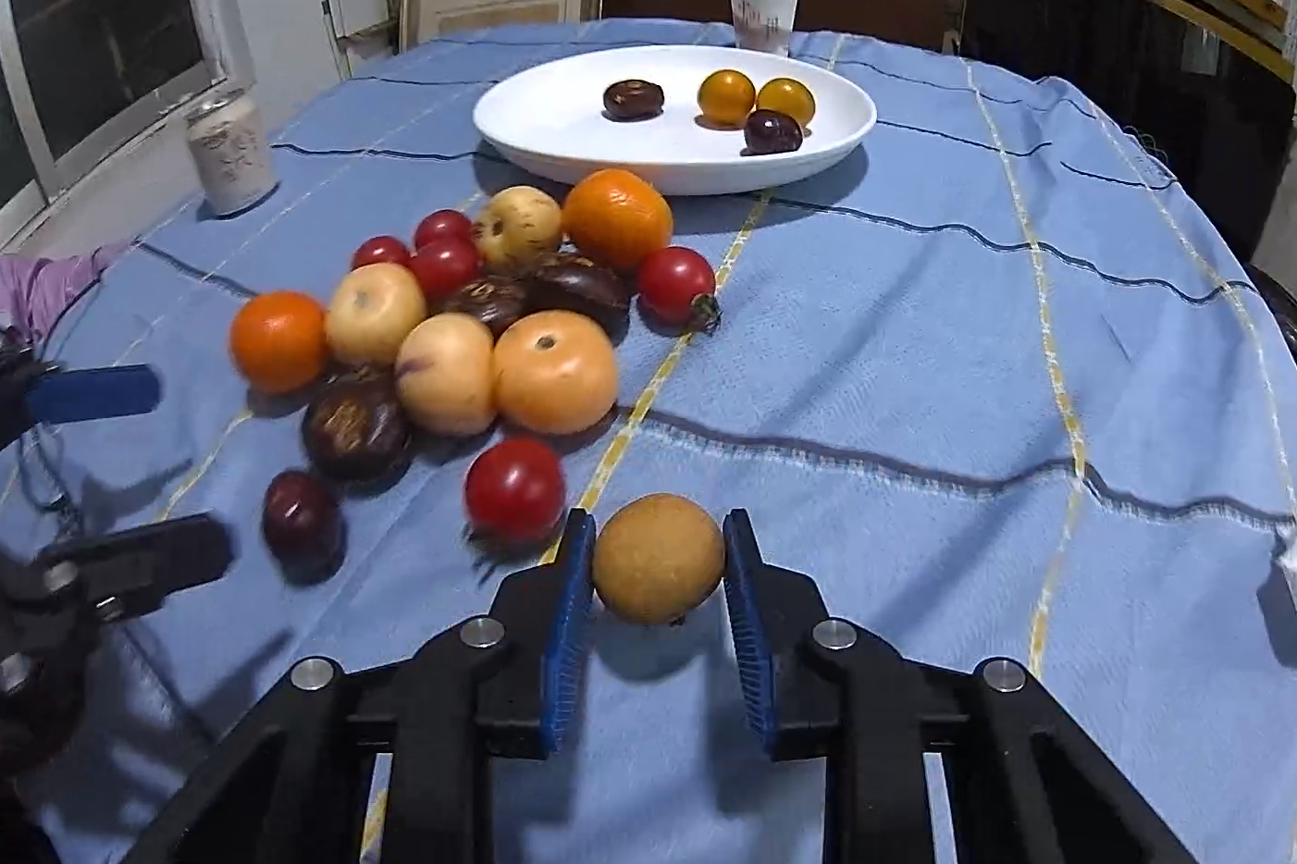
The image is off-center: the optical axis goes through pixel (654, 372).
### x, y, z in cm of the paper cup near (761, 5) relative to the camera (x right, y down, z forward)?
[9.7, -36.2, 45.3]

